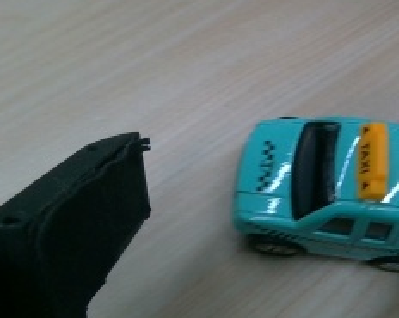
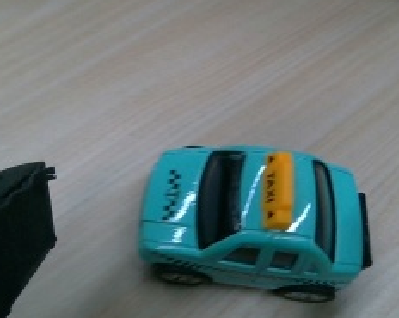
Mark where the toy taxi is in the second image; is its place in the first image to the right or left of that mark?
right
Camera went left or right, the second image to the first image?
left
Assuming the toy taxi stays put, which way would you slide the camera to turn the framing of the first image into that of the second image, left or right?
right
